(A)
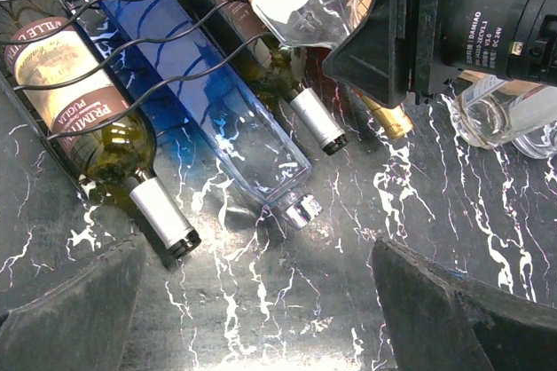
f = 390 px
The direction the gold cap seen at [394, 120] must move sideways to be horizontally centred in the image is left.
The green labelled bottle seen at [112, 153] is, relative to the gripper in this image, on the left.
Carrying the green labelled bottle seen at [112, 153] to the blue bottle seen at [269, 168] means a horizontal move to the right in the frame.
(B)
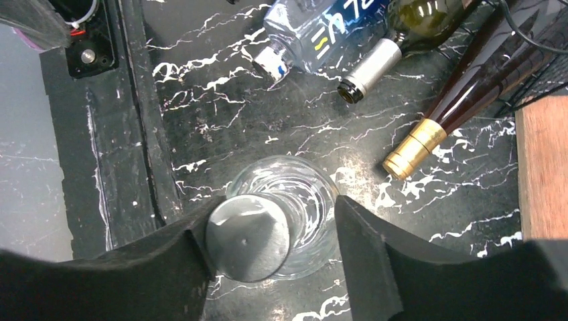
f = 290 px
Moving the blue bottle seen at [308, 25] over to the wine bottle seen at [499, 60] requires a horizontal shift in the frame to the right.
